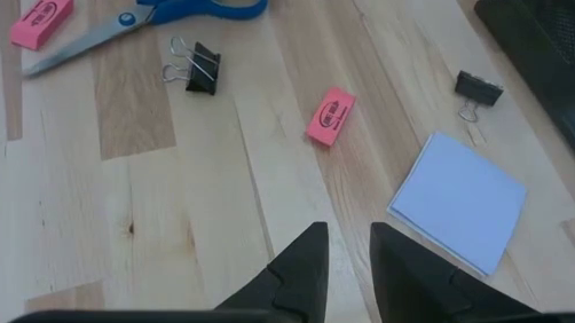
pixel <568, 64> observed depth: 256 mm
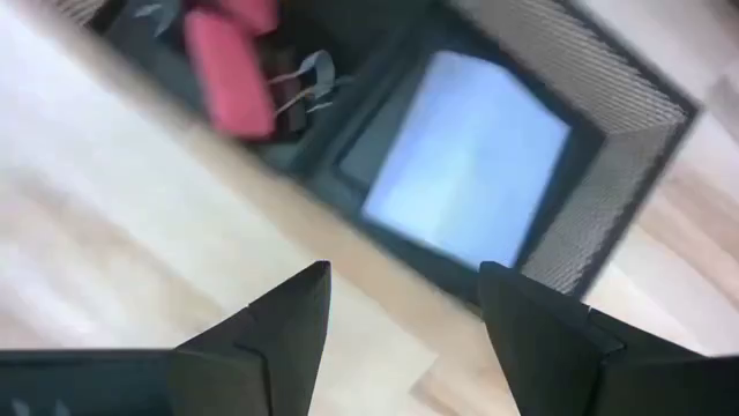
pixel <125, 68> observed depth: 159 mm
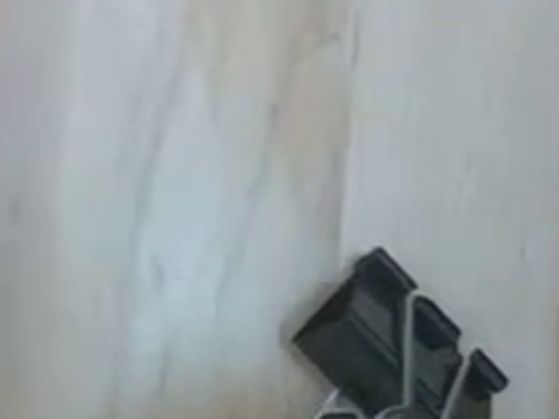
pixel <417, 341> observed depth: 131 mm
